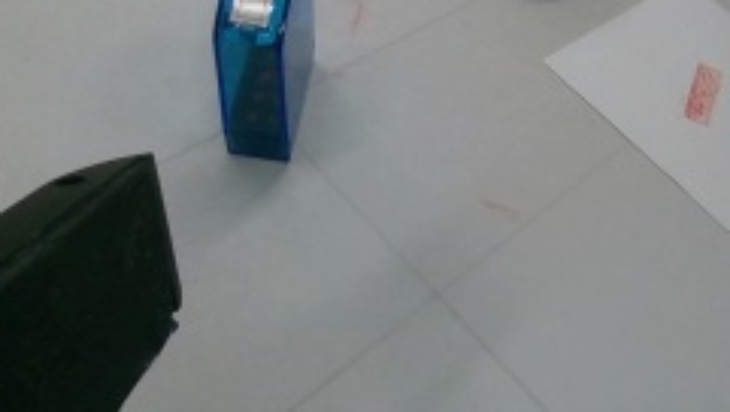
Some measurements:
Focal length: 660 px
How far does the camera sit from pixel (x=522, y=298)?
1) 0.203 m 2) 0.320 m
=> 1
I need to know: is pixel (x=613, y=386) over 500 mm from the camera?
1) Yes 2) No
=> 2
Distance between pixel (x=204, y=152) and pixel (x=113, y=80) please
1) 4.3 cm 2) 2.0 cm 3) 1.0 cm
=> 1
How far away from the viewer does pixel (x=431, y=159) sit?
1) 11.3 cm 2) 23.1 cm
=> 2
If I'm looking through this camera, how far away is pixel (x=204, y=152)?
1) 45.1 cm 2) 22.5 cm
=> 2
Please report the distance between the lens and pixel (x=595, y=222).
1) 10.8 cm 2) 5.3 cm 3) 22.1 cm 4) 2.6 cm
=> 3
